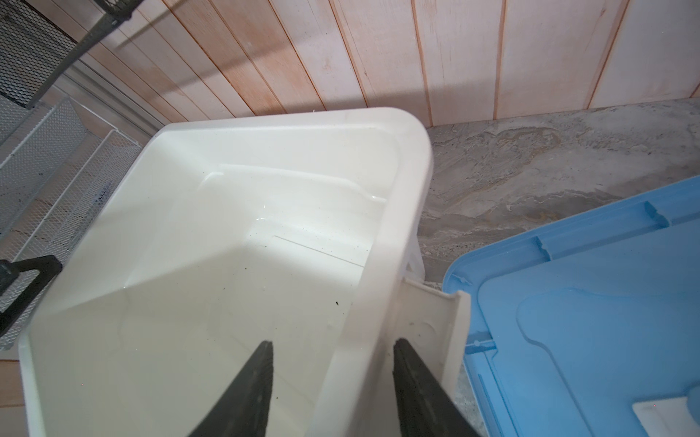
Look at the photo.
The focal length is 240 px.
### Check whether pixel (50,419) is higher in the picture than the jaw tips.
no

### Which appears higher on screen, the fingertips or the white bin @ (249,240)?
the white bin @ (249,240)

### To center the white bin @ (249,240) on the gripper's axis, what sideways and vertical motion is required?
5.1 inches to the left / 4.8 inches down

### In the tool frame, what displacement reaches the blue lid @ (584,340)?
7.1 inches to the right / 2.6 inches down / 2.1 inches forward

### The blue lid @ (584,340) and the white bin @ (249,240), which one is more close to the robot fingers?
the blue lid

